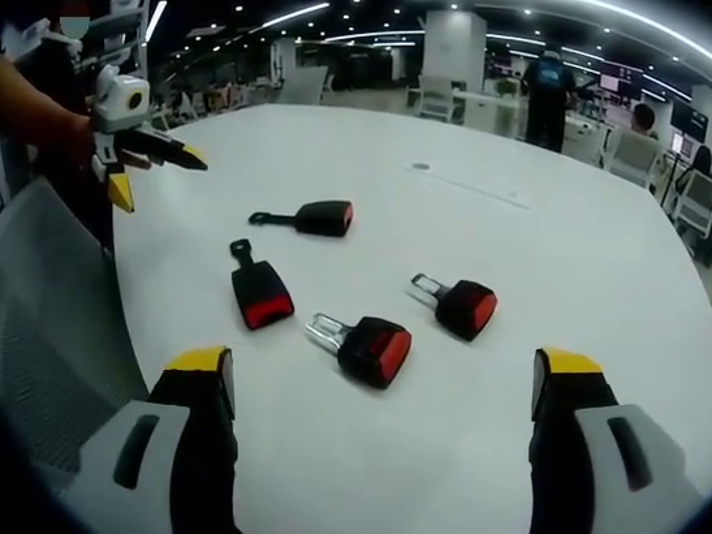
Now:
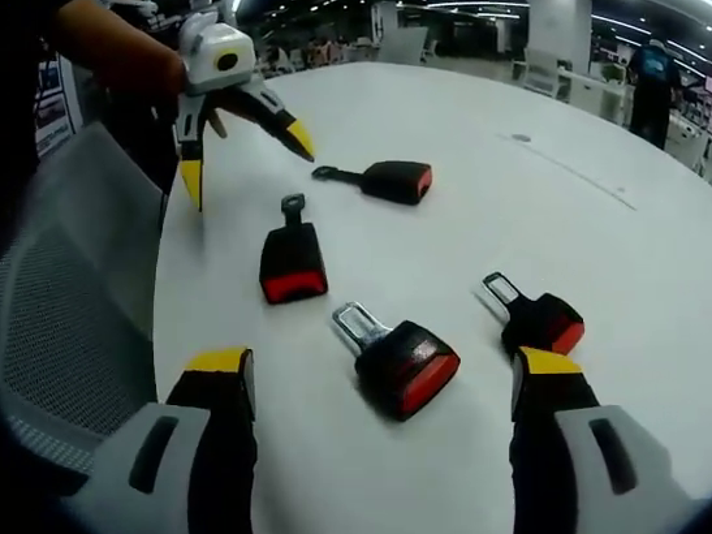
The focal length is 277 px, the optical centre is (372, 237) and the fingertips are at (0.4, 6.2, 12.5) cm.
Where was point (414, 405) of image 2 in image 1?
[389, 372]
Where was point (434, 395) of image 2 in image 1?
[400, 363]
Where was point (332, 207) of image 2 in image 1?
[275, 247]
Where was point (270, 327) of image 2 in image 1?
[255, 347]
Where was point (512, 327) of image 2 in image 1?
[441, 309]
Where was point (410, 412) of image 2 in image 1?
[387, 381]
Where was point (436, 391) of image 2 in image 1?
[401, 360]
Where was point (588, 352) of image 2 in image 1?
[507, 316]
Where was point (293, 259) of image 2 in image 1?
[261, 290]
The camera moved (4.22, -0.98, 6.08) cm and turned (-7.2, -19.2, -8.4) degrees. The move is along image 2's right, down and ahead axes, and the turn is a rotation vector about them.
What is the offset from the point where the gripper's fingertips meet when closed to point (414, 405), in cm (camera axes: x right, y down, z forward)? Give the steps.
In image 1: (389, 372)
Lens distortion: too large to triangulate
Estimated depth ≈ 13.3 cm
Right of the camera ≈ 2.4 cm
Down from the camera ≈ 9.5 cm
Offset = (right, down, depth) − fingertips = (2.4, 9.5, 13.3) − (0.4, 6.2, 12.5) = (2.0, 3.3, 0.8) cm
Is that point where the fingertips would close? no
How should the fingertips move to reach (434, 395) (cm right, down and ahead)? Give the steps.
In image 1: (400, 363)
Lens distortion: too large to triangulate
Estimated depth ≈ 14.3 cm
Right of the camera ≈ 3.7 cm
Down from the camera ≈ 9.5 cm
Offset = (right, down, depth) − fingertips = (3.7, 9.5, 14.3) − (0.4, 6.2, 12.5) = (3.3, 3.3, 1.8) cm
Is that point where the fingertips would close? no
